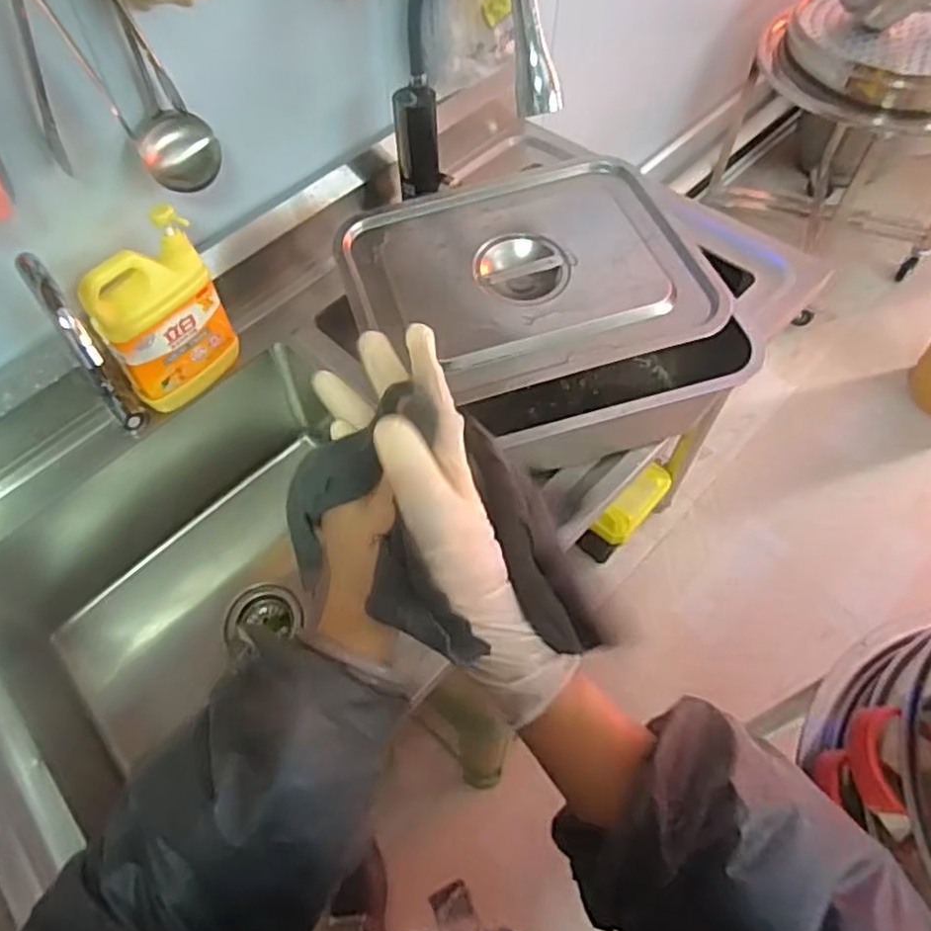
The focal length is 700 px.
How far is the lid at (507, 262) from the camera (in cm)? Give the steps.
Edges: (357, 327), (683, 237)
True size ≈ 37.5 cm
Apparent size = √((683 − 357)² + (327 − 237)²) = 338 px
Distance = focal length × true size / apparent size = 700 × 37.5 / 338 = 77.7 cm
